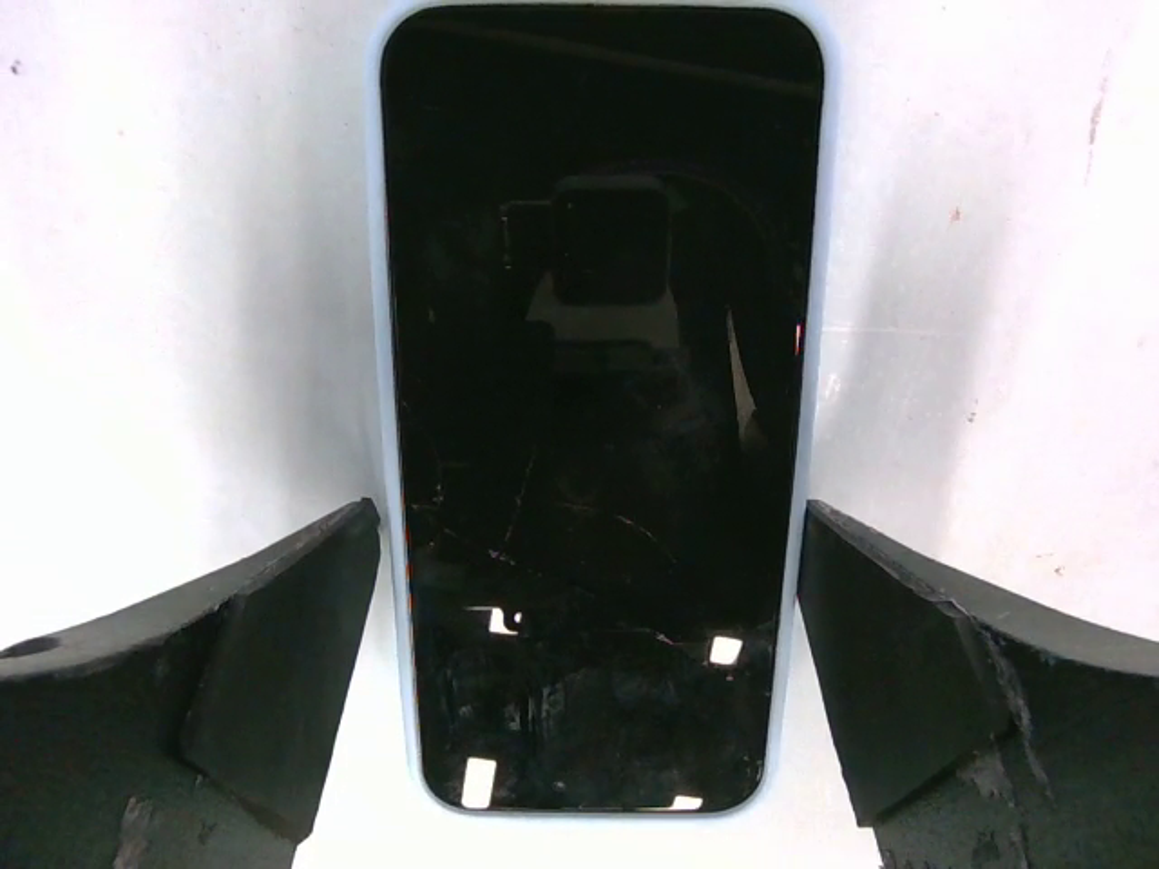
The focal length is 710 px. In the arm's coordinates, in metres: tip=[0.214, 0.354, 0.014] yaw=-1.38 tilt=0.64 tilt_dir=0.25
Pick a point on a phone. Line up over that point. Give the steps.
Phone: pixel (598, 408)
Going straight down, the gripper lands at: (582, 519)
Gap right in the image ≈ 0.004 m
Gap up in the image ≈ 0.027 m
Image right, in the arm's axes = (cos(yaw), sin(yaw)) = (cos(-1.38), sin(-1.38)) = (0.190, -0.982)
Image up, in the arm's axes = (-sin(yaw), cos(yaw)) = (0.982, 0.190)
Move = gap right × image right + gap up × image up = 0.004 × (0.190, -0.982) + 0.027 × (0.982, 0.190) = (0.027, 0.001) m
Goal = tip + move = (0.214, 0.354) + (0.027, 0.001) = (0.241, 0.355) m
Distance to move = √(0.027² + 0.001²) = 0.027 m
Lined up already (within 0.02 m)? 0.027 ≥ 0.02, so no
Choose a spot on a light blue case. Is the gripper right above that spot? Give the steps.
Light blue case: pixel (384, 362)
Going straight down, the gripper lands at: (582, 519)
Gap right in the image ≈ -0.036 m
Gap up in the image ≈ 0.034 m
Image right, in the arm's axes = (cos(yaw), sin(yaw)) = (cos(-1.38), sin(-1.38)) = (0.190, -0.982)
Image up, in the arm's axes = (-sin(yaw), cos(yaw)) = (0.982, 0.190)
Move = gap right × image right + gap up × image up = -0.036 × (0.190, -0.982) + 0.034 × (0.982, 0.190) = (0.027, 0.042) m
Goal = tip + move = (0.214, 0.354) + (0.027, 0.042) = (0.241, 0.396) m
Distance to move = √(0.027² + 0.042²) = 0.050 m
Lined up (within 0.02 m)? 0.050 ≥ 0.02, so no
